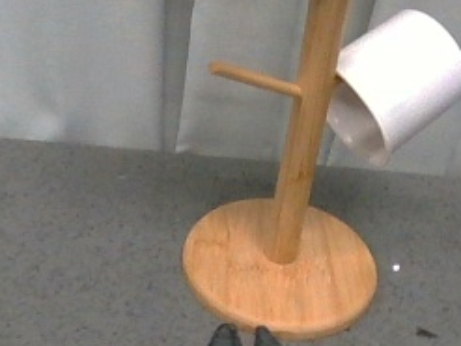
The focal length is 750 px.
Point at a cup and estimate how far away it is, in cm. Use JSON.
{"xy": [400, 72], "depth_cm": 41.4}
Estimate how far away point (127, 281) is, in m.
0.489
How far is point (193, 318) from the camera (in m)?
0.466
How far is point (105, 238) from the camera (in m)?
0.523
